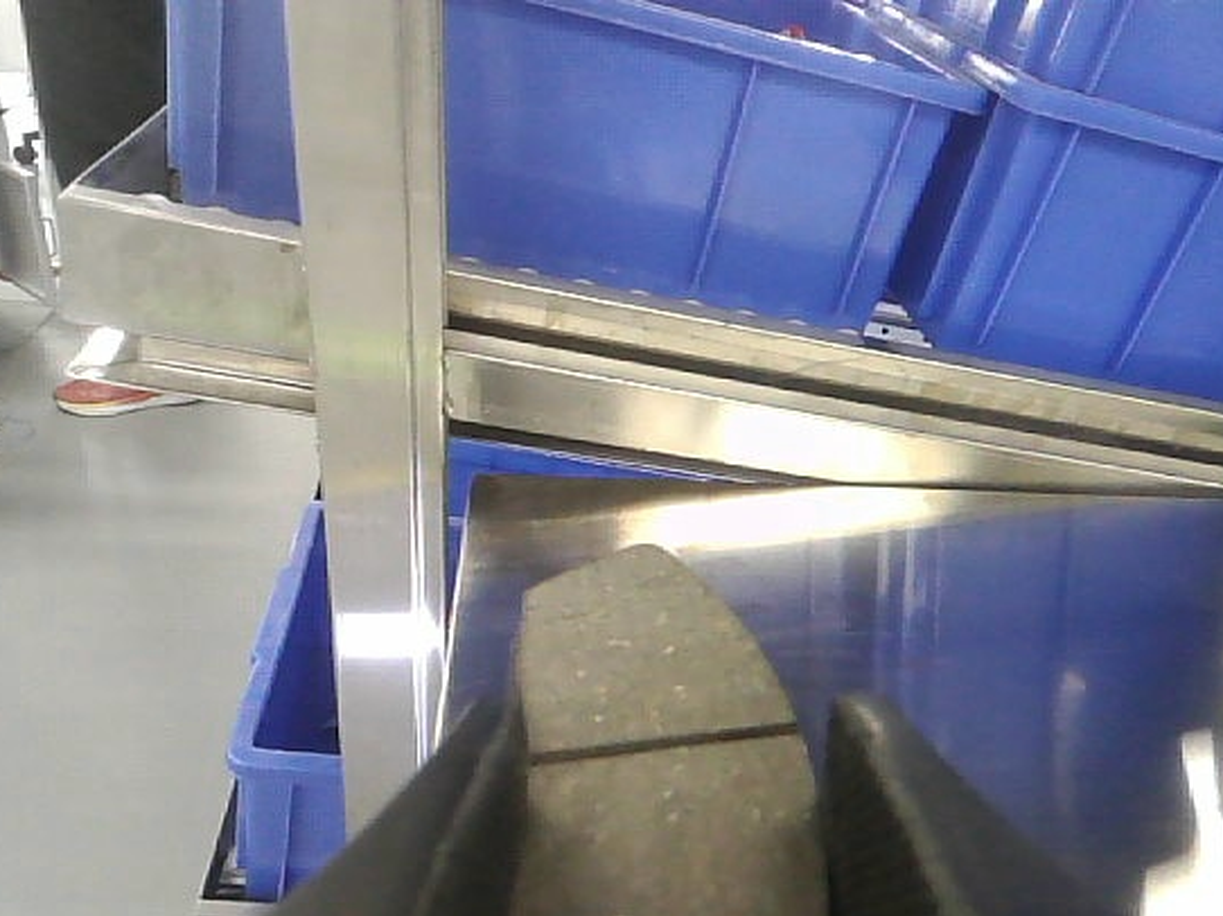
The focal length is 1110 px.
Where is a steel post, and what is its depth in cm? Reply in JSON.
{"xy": [368, 339], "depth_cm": 55.9}
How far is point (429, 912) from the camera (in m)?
0.076
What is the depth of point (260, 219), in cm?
59.3
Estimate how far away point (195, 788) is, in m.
1.432
